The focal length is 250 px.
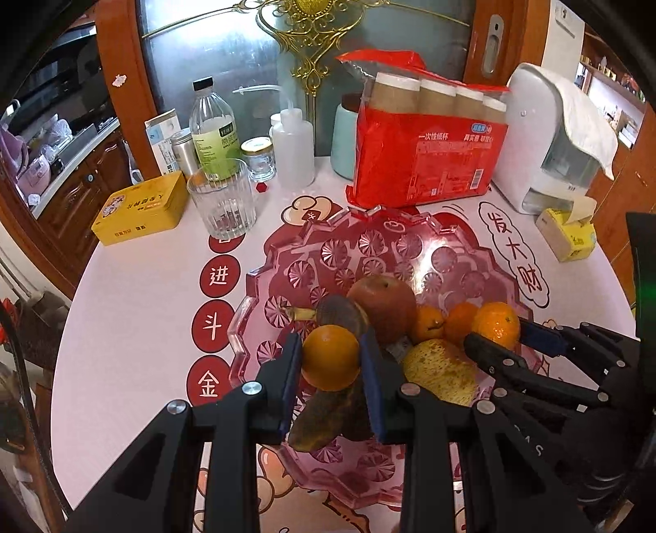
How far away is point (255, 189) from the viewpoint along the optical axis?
0.390 metres

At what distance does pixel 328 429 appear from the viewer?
5.13 inches

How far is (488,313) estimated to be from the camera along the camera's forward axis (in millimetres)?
147

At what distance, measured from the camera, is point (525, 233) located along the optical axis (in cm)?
35.2

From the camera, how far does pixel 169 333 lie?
250mm

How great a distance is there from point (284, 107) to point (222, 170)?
0.183 metres

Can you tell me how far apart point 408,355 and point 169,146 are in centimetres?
50.5

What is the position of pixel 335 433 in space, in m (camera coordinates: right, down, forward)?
(0.005, 0.093, 0.131)

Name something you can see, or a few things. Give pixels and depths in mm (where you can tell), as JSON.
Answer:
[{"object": "yellow pear", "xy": [441, 371], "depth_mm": 167}, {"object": "ribbed glass tumbler", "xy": [223, 199]}, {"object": "yellow tin", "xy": [141, 207], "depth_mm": 310}, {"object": "pink glass bowl", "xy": [471, 242]}]

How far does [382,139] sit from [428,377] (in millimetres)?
262

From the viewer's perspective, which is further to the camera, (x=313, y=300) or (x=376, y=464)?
(x=313, y=300)

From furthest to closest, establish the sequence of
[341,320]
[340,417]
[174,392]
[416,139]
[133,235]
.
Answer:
[133,235]
[416,139]
[174,392]
[341,320]
[340,417]

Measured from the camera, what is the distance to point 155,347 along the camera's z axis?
9.41 inches

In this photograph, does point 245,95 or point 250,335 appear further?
point 245,95

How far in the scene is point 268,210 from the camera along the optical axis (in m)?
0.363

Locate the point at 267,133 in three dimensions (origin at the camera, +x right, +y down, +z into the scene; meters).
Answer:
(-0.115, -0.279, 0.423)

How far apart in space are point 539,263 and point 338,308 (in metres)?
0.378

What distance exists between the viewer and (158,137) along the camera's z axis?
0.335 metres
